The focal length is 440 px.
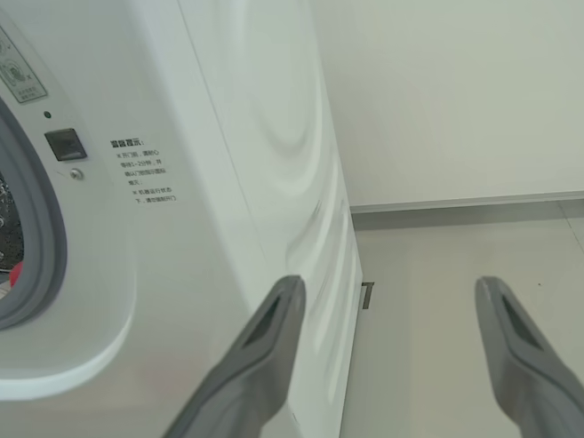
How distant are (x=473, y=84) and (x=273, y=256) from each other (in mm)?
599

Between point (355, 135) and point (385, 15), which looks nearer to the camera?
point (385, 15)

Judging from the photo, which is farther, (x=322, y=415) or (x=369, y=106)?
(x=369, y=106)

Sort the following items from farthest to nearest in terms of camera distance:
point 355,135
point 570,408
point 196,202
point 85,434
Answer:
point 355,135 > point 85,434 > point 196,202 > point 570,408

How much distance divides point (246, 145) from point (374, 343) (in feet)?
1.546

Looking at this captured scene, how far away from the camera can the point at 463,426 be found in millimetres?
539

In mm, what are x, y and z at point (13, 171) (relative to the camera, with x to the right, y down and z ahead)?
(-196, -31, 355)

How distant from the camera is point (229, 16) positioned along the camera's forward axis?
0.381 m

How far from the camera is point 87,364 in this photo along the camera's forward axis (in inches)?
17.33

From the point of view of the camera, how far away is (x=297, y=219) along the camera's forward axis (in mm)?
491

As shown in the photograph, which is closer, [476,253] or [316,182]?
[316,182]

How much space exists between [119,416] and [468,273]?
0.648 meters

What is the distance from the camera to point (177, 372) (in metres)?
0.409

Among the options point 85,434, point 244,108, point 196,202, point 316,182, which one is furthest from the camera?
point 316,182

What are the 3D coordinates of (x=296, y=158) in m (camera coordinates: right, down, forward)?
(0.005, -0.068, 0.516)

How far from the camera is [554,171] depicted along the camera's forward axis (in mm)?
832

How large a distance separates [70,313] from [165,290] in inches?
4.79

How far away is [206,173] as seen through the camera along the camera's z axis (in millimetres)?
316

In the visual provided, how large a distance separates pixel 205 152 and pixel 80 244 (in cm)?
14.1

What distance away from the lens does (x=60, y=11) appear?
0.915ft

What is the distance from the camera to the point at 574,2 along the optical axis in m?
0.708

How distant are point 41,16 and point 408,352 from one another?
24.18 inches

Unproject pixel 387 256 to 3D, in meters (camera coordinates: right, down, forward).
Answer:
(0.208, 0.080, 0.960)
